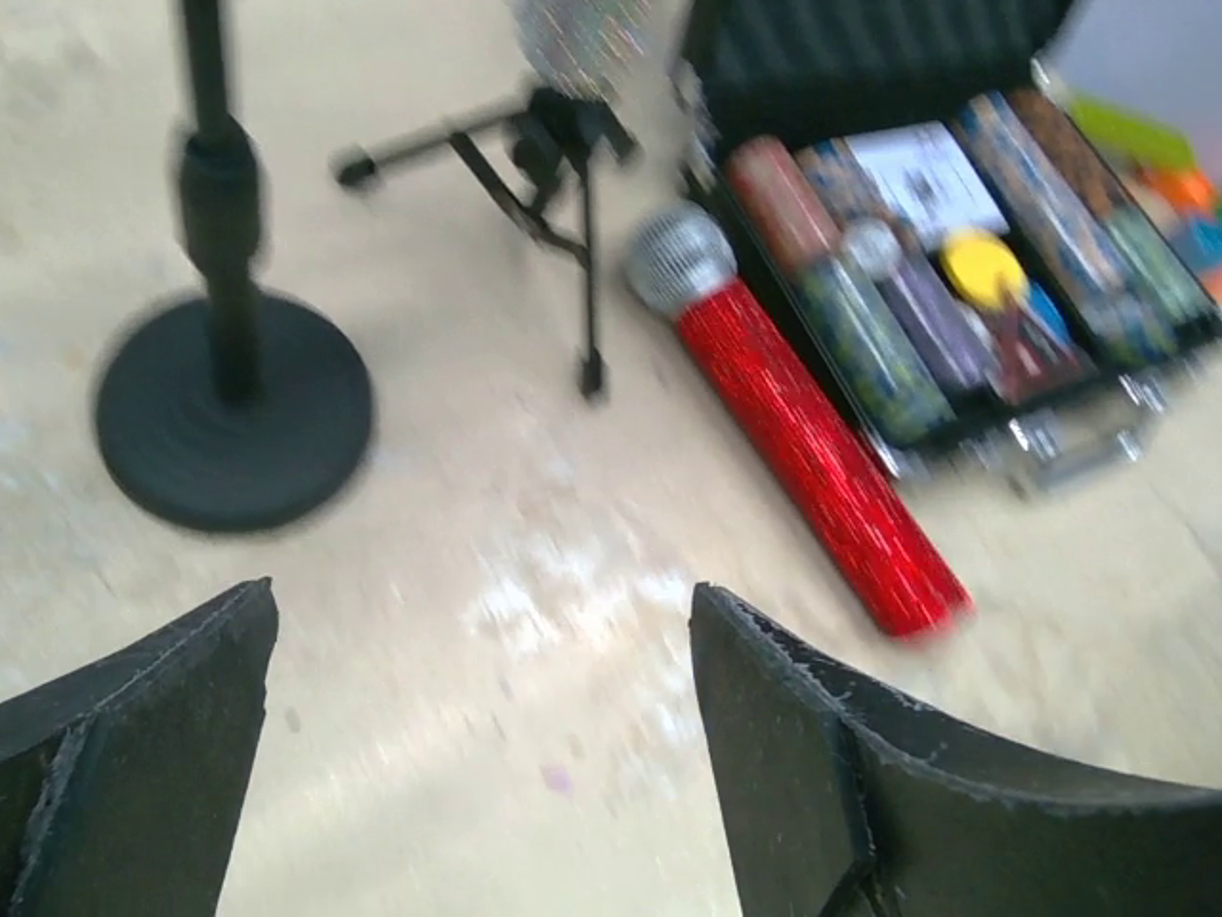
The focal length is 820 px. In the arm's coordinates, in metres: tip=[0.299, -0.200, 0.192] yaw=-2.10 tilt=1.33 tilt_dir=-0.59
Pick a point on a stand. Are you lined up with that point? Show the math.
Stand: at (235, 390)
Going straight down, the gripper lands at: (383, 747)
Error right in the picture ~ -0.069 m
Error up in the picture ~ 0.123 m
Picture right, in the arm's axes = (cos(yaw), sin(yaw)) = (cos(-2.10), sin(-2.10)) = (-0.505, -0.863)
Picture up, in the arm's axes = (-sin(yaw), cos(yaw)) = (0.863, -0.505)
Move = error right * picture right + error up * picture up = -0.069 * (-0.505, -0.863) + 0.123 * (0.863, -0.505) = (0.141, -0.003) m
Goal = tip + move = (0.299, -0.200) + (0.141, -0.003) = (0.440, -0.203) m
Length of the move = sqrt(0.141**2 + (-0.003)**2) = 0.141 m
Lined up (within 0.02 m)? 0.141 >= 0.02, so no
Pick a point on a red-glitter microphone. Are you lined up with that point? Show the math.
Red-glitter microphone: at (684, 281)
Going straight down, the gripper lands at: (383, 747)
Error right in the picture ~ 0.119 m
Error up in the picture ~ 0.206 m
Picture right, in the arm's axes = (cos(yaw), sin(yaw)) = (cos(-2.10), sin(-2.10)) = (-0.505, -0.863)
Picture up, in the arm's axes = (-sin(yaw), cos(yaw)) = (0.863, -0.505)
Move = error right * picture right + error up * picture up = 0.119 * (-0.505, -0.863) + 0.206 * (0.863, -0.505) = (0.118, -0.207) m
Goal = tip + move = (0.299, -0.200) + (0.118, -0.207) = (0.417, -0.407) m
Length of the move = sqrt(0.118**2 + (-0.207)**2) = 0.238 m
Lined up (within 0.02 m)? 0.238 >= 0.02, so no
